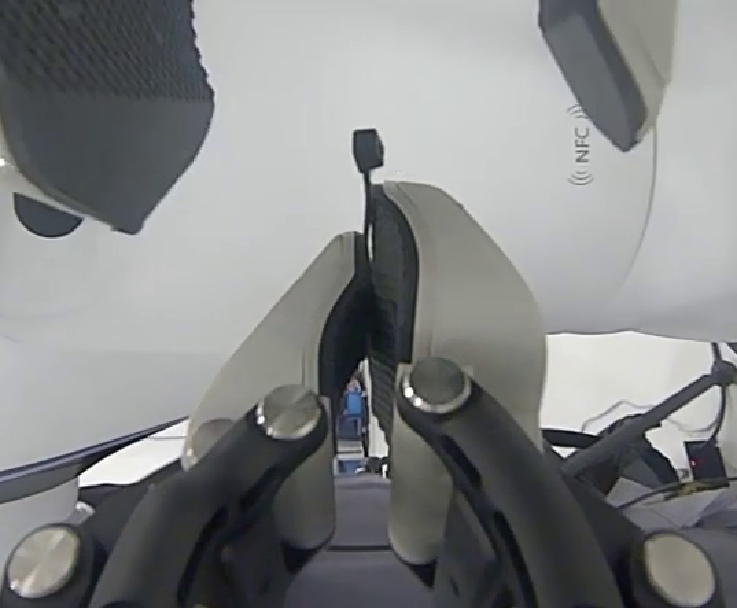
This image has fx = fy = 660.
how far away is pixel column 655, row 383 from the camera in this shot
172.9 cm
At what distance from the camera does pixel column 24, row 298 appear?
21.2 cm
Depth reading at pixel column 671, row 474?
156.3 cm
I need to know which is nearer the camera, pixel column 667, row 324 or pixel column 185, row 190.
pixel column 185, row 190
